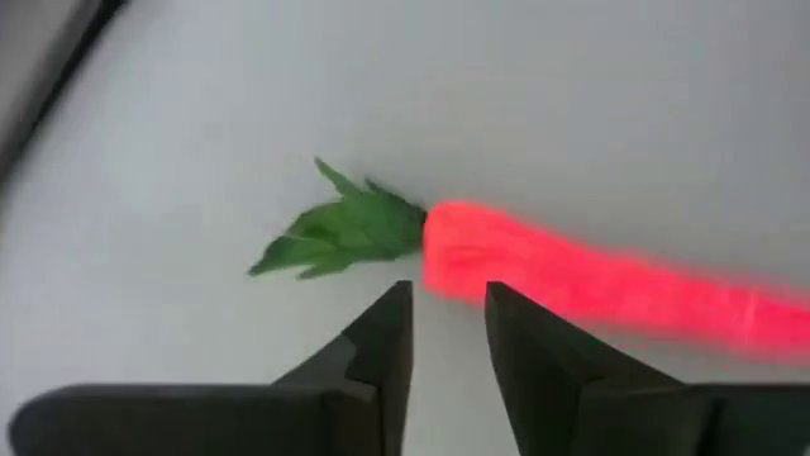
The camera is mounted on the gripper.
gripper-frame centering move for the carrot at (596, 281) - right by 7 centimetres, then down by 2 centimetres
